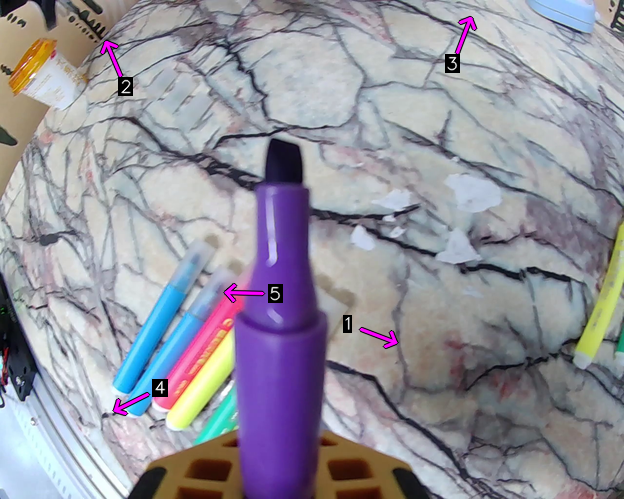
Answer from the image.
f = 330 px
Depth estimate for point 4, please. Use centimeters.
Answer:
about 21.2 cm
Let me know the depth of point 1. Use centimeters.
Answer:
about 16.2 cm
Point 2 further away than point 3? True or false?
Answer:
true
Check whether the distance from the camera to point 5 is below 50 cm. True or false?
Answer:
true
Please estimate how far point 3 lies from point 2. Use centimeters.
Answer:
about 51.7 cm
